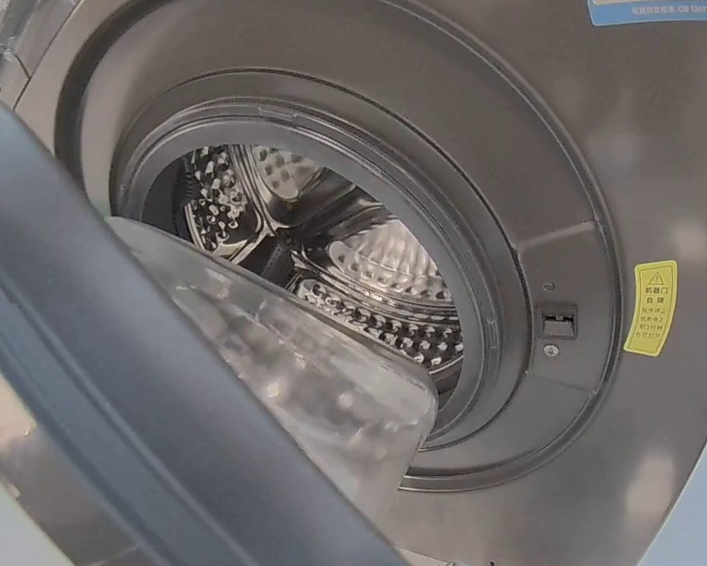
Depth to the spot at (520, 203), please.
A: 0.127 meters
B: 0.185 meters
B
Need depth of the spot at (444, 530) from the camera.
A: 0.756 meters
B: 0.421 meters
B
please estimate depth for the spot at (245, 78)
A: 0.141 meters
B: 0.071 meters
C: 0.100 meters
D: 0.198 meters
D
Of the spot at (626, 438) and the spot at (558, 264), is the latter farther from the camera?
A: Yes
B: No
B
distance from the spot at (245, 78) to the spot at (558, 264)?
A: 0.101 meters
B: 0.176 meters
B
